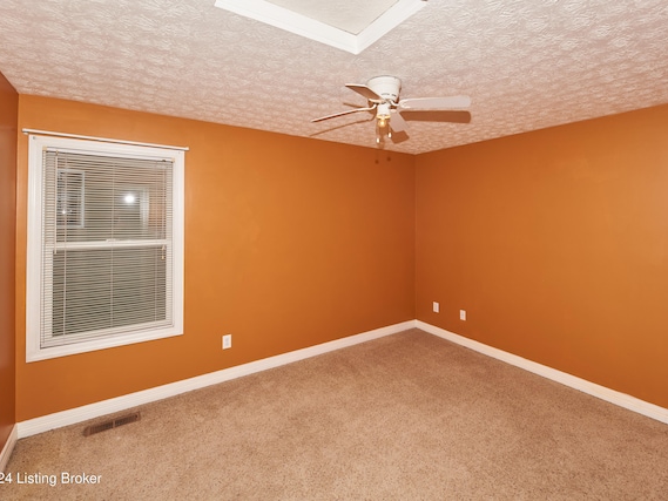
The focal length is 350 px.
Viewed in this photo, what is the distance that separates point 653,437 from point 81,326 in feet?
14.1

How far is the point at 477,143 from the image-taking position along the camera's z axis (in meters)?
3.91

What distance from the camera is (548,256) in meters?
3.33

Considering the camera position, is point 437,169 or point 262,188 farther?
point 437,169

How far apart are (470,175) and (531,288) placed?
141 cm

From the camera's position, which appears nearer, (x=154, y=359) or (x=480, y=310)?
(x=154, y=359)

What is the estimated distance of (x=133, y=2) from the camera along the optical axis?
56.5 inches

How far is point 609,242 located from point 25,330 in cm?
455

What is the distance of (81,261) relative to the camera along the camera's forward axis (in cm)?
277

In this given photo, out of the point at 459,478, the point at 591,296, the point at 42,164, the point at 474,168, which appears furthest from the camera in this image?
the point at 474,168

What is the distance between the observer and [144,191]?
2.98 meters

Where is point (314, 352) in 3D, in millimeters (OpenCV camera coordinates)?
(-215, 1138, 3937)

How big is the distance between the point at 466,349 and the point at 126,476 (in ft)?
11.1

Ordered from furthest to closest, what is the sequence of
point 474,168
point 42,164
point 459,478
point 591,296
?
point 474,168
point 591,296
point 42,164
point 459,478

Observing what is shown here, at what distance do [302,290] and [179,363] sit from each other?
135 centimetres

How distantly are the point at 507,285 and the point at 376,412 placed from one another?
199cm

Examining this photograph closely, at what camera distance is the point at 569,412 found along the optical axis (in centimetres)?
274

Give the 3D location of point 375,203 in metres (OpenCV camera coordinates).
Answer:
(0.51, -0.58, 4.34)

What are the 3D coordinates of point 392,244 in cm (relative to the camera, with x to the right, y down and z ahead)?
(77, -8, 454)

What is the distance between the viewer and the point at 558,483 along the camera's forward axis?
2.02m

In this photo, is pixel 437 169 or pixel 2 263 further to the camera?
pixel 437 169

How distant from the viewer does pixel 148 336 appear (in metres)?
3.01

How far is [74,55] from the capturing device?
1.92 meters
